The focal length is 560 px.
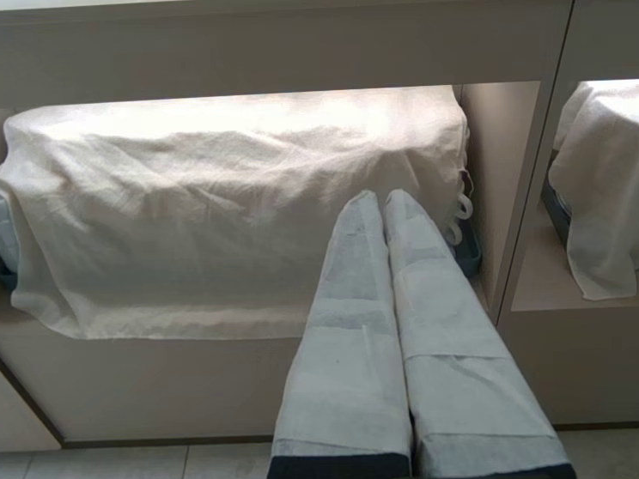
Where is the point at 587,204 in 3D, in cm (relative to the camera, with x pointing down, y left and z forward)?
(-5.7, -43.8, 88.8)

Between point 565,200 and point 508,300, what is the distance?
217 millimetres

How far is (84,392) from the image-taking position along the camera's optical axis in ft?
3.322

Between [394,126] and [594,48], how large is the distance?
328mm

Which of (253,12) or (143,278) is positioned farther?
(143,278)

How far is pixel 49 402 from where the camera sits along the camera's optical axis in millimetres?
1036

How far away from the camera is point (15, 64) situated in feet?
1.889

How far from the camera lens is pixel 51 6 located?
535 millimetres

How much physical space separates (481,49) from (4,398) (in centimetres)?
97.8

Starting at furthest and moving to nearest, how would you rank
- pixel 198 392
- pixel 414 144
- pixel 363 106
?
pixel 198 392 > pixel 363 106 > pixel 414 144

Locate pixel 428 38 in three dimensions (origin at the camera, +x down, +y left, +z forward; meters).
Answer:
(-0.202, -0.110, 0.553)

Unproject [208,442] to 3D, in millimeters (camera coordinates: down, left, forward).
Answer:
(419, 227, 1150)

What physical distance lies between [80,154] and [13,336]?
0.313m

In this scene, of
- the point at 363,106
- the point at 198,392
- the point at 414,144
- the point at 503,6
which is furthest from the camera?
the point at 198,392

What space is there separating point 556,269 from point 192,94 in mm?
648

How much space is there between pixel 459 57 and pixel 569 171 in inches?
16.29

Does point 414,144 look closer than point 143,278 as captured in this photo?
Yes

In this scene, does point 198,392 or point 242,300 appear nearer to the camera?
point 242,300

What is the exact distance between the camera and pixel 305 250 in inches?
33.77

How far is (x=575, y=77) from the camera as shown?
23.19 inches

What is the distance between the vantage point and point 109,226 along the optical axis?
0.870m

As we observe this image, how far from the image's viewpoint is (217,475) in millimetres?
1114

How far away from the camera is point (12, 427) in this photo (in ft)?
3.535
